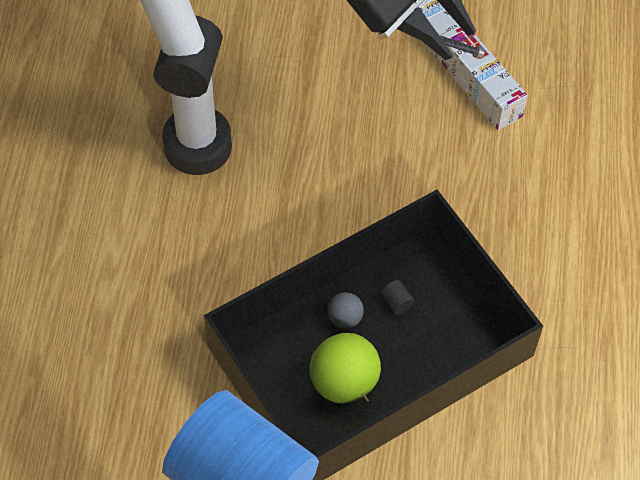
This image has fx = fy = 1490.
Is the cap at x=397, y=297 less than 300 cm from the camera?
1) No
2) Yes
=> 2) Yes
How far away does the ball at x=345, y=310 sit from the point where this was shot?
1) 162 cm
2) 330 cm
3) 39 cm
4) 80 cm
=> 1) 162 cm
is the bolt at x=476, y=51 further away than 200 cm from cam
1) Yes
2) No
=> 2) No
What's the z-distance of the box at x=477, y=74 from the camera?
1) 360 cm
2) 177 cm
=> 2) 177 cm
